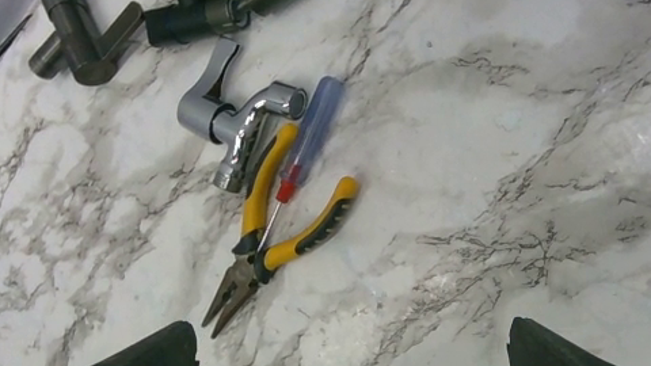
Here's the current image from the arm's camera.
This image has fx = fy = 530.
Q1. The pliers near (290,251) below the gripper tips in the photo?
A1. No.

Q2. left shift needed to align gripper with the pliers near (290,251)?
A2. yes

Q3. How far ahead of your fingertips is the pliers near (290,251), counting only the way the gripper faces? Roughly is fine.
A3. The pliers near (290,251): 0.15 m.

